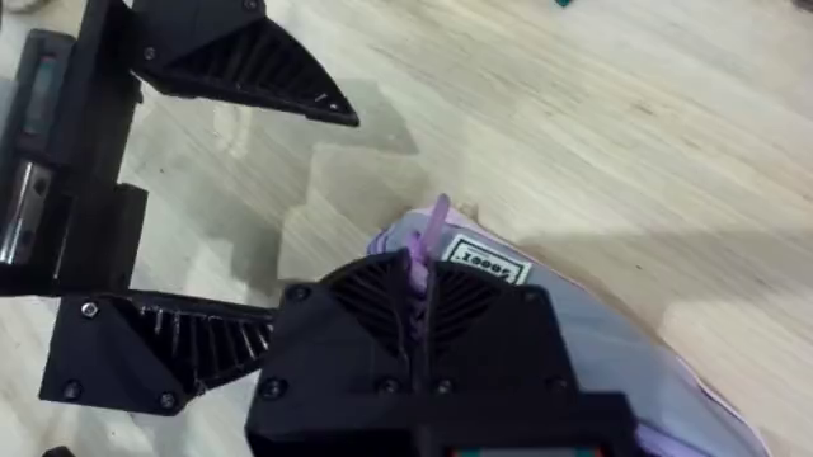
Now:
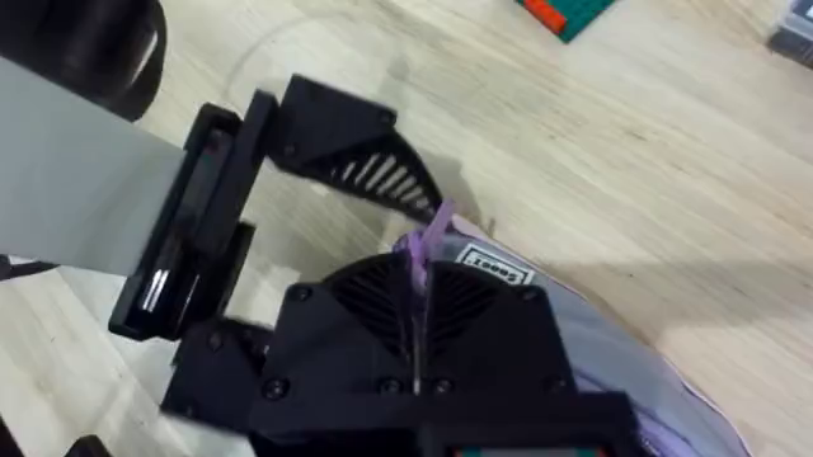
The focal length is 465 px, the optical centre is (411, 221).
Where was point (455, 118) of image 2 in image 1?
[441, 95]
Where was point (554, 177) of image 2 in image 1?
[552, 158]
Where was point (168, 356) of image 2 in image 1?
hidden
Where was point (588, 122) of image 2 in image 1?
[590, 96]
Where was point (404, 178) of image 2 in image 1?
moved
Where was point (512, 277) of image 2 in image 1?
[506, 273]
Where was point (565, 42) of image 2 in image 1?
[563, 4]
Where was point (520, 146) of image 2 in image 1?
[514, 125]
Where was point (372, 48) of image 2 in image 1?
[348, 19]
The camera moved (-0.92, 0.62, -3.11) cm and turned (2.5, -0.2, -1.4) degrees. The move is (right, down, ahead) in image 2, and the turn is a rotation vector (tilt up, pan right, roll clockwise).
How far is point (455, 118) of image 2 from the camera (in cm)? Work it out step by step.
Same point in image 1: (441, 95)
Lens distortion: small
With the camera's turn undone = (441, 95) rotated by (-2.5, 0.2, 1.4) degrees = (445, 117)
Parallax in x = 445 - 455 = -10 px
Pixels from centre = 445 - 411 = 34 px
Depth = (focal length · move right - pixels from centre · move ahead) / parallax = (465 · (-0.92) - 34 · (-3.11)) / (-10) = (-427.8 - (-105.74)) / (-10) = -322.06 / (-10) = 32.2 cm
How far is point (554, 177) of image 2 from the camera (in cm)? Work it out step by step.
Same point in image 1: (552, 158)
Lens distortion: small
With the camera's turn undone = (552, 158) rotated by (-2.5, 0.2, 1.4) degrees = (554, 182)
Parallax in y = 182 - 177 = 5 px, too small to triangulate
Depth by eye ≈ 30.3 cm
